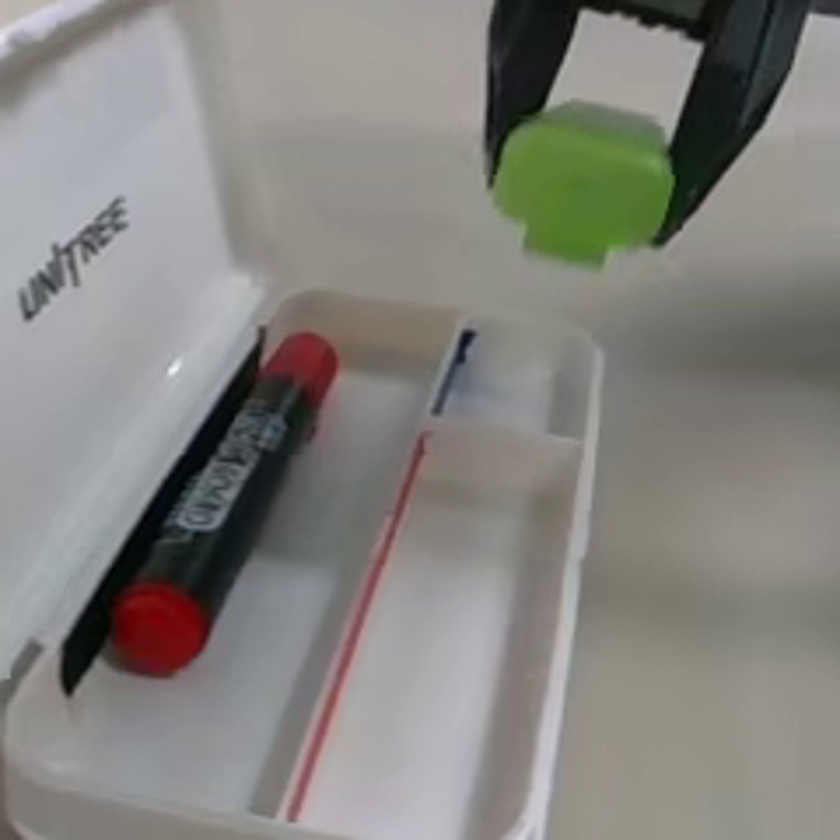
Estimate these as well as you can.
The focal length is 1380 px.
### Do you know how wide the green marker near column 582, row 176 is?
around 30 mm

